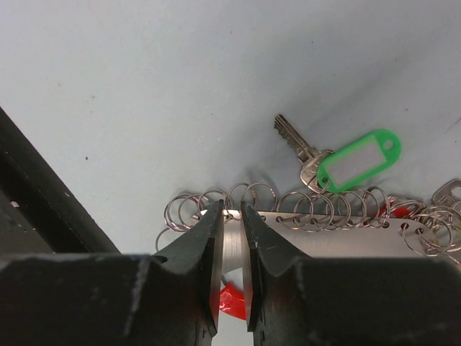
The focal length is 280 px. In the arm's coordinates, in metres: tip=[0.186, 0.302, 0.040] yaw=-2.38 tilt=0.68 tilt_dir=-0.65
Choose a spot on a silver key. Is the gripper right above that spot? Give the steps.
Silver key: at (310, 155)
Spot straight below the gripper: (237, 192)
Offset right in the picture ~ 0.043 m
Offset up in the picture ~ 0.024 m
Picture right, in the arm's axes = (cos(yaw), sin(yaw)) = (cos(-2.38), sin(-2.38)) = (-0.724, -0.690)
Picture up, in the arm's axes = (-sin(yaw), cos(yaw)) = (0.690, -0.724)
Move = offset right * picture right + offset up * picture up = 0.043 * (-0.724, -0.690) + 0.024 * (0.690, -0.724) = (-0.015, -0.047) m
New position = tip + move = (0.186, 0.302) + (-0.015, -0.047) = (0.171, 0.255) m
Length of the move = sqrt((-0.015)**2 + (-0.047)**2) = 0.049 m
Lined up (within 0.02 m)? 0.049 >= 0.02, so no
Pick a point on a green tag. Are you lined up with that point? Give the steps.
Green tag: at (375, 151)
Spot straight below the gripper: (237, 192)
Offset right in the picture ~ 0.079 m
Offset up in the picture ~ 0.027 m
Picture right, in the arm's axes = (cos(yaw), sin(yaw)) = (cos(-2.38), sin(-2.38)) = (-0.724, -0.690)
Picture up, in the arm's axes = (-sin(yaw), cos(yaw)) = (0.690, -0.724)
Move = offset right * picture right + offset up * picture up = 0.079 * (-0.724, -0.690) + 0.027 * (0.690, -0.724) = (-0.039, -0.074) m
New position = tip + move = (0.186, 0.302) + (-0.039, -0.074) = (0.147, 0.228) m
Length of the move = sqrt((-0.039)**2 + (-0.074)**2) = 0.084 m
Lined up (within 0.02 m)? 0.084 >= 0.02, so no
